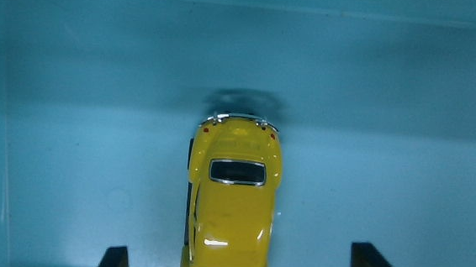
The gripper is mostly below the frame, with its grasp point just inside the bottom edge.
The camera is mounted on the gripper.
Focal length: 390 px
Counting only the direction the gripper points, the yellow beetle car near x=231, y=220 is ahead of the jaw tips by 0.023 m.
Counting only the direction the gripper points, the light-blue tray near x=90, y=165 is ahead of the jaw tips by 0.058 m.
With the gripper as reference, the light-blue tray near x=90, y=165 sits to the left.
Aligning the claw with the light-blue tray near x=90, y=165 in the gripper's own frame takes 0.078 m to the left and 0.025 m up.
